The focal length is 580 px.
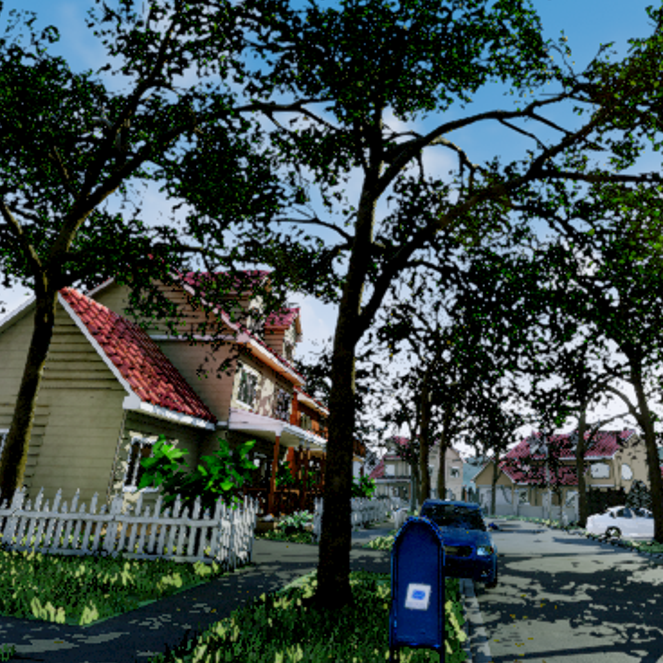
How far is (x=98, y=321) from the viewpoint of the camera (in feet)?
58.6

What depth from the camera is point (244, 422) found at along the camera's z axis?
68.8ft

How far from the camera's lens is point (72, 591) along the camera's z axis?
8403mm

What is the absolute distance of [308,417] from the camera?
40.1 meters

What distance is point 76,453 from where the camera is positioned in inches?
643

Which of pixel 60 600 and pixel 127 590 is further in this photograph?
pixel 127 590

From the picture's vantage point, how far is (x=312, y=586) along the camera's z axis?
10340 millimetres

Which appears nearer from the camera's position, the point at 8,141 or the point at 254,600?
the point at 254,600

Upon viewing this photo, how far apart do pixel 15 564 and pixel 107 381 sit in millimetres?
6900

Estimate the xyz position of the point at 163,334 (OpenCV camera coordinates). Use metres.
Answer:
(-6.17, -0.10, 22.34)

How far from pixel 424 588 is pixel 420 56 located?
697 centimetres

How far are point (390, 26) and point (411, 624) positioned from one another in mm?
7341

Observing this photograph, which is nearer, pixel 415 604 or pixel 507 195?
pixel 415 604

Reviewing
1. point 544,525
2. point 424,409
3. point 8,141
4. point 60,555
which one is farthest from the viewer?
point 544,525

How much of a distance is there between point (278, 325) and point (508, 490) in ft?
167

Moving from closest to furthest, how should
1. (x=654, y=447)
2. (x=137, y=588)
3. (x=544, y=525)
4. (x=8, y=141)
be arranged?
(x=137, y=588) < (x=8, y=141) < (x=654, y=447) < (x=544, y=525)

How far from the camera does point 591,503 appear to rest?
48622 mm

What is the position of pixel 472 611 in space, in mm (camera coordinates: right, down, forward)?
(2167, 4083, 9247)

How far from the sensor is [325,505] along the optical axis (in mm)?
8348

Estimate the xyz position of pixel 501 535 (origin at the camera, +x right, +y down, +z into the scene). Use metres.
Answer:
(8.25, 9.47, 28.78)

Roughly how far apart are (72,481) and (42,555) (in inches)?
206

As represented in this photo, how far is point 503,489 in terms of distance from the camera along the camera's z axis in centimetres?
6430

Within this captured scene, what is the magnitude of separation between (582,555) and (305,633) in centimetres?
1589
